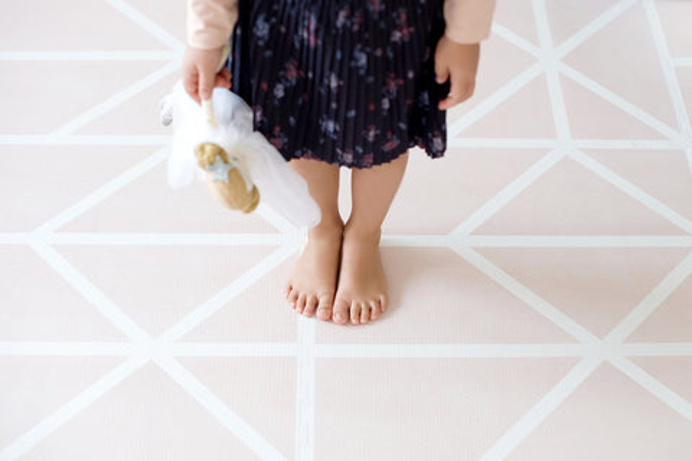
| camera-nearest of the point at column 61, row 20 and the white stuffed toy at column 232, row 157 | The white stuffed toy at column 232, row 157 |
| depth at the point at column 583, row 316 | 5.6 feet |
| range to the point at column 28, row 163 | 6.0 feet |
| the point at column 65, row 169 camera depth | 6.0 feet |
